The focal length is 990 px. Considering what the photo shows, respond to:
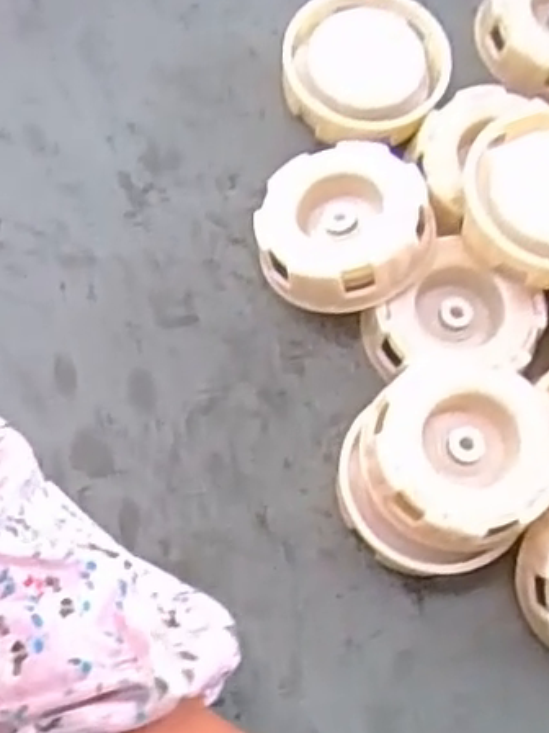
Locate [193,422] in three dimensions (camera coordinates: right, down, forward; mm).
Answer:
(-29, 20, 352)

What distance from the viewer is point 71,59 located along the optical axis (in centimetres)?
39.7

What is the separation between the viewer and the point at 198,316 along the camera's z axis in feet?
1.203

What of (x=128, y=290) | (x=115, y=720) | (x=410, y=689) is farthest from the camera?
(x=128, y=290)

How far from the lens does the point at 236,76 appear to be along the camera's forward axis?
402 mm

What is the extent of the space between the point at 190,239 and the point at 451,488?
13.6 centimetres

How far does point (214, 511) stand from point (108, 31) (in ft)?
0.661

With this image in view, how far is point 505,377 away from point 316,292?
70mm

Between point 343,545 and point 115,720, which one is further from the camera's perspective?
point 343,545

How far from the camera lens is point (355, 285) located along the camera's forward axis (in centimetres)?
34.9

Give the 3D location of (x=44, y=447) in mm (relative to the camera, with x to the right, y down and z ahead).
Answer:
(-81, 28, 341)

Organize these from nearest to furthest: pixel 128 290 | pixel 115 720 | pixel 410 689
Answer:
pixel 115 720 < pixel 410 689 < pixel 128 290

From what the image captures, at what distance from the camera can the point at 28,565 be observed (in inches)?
9.95

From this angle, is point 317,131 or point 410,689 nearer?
point 410,689

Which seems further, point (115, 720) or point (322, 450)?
point (322, 450)

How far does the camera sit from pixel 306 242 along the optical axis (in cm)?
35.8

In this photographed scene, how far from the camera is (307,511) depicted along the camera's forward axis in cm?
34.5

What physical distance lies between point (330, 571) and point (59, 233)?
0.524ft

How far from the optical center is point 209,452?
0.349 m

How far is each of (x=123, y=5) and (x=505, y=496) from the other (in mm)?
250

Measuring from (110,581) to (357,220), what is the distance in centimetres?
16.5

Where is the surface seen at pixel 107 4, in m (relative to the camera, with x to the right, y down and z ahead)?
(-0.069, -0.148, 0.409)

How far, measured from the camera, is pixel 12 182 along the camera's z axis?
0.375 meters
